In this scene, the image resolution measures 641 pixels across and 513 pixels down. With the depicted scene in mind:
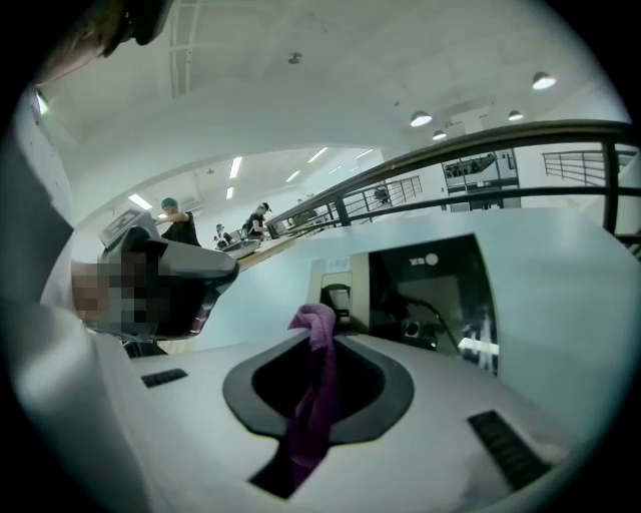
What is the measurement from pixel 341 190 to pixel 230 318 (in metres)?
0.894

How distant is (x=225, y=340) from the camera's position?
0.800 ft

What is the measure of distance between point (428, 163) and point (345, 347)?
75.4cm

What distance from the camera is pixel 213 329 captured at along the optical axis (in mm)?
291

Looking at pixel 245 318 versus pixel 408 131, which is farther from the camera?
pixel 408 131

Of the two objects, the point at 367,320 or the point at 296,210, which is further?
the point at 296,210

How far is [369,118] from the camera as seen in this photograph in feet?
10.104

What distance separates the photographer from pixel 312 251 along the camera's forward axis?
62.8cm

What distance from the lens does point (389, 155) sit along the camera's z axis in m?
4.472

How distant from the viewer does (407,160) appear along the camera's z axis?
558mm

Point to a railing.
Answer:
[480, 149]

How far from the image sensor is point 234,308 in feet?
1.208

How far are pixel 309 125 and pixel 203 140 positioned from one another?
1885 millimetres

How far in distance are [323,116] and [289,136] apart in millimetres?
964

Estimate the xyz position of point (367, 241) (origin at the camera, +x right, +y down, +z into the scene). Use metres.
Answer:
(0.156, -0.038, 0.503)

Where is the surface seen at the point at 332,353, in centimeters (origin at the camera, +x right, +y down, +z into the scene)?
(0.7, 6.5, 8.7)

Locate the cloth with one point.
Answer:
(313, 402)

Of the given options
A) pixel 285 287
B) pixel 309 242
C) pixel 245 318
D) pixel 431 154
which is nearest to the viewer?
pixel 245 318

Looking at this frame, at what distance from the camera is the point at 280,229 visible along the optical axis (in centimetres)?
225.0
